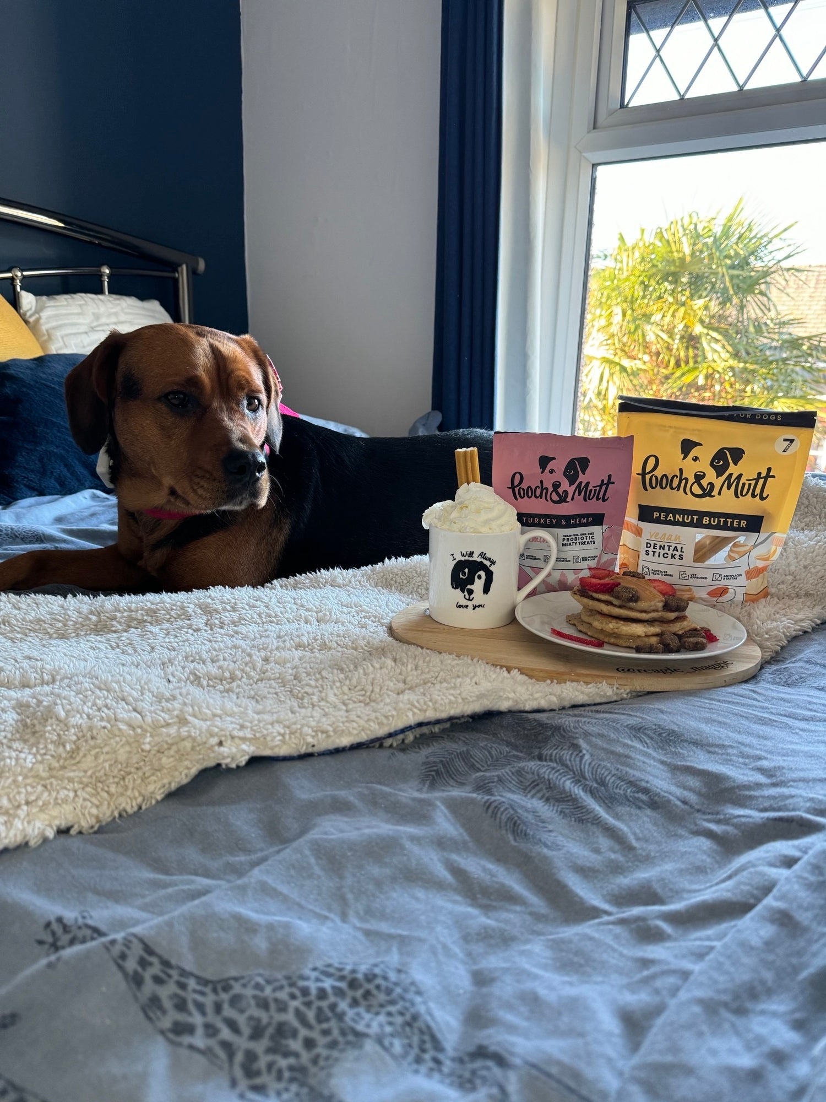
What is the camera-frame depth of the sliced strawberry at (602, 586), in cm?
96.8
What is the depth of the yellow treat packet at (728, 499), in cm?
107.4
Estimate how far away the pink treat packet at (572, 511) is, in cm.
107.7
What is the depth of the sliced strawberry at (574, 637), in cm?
94.1
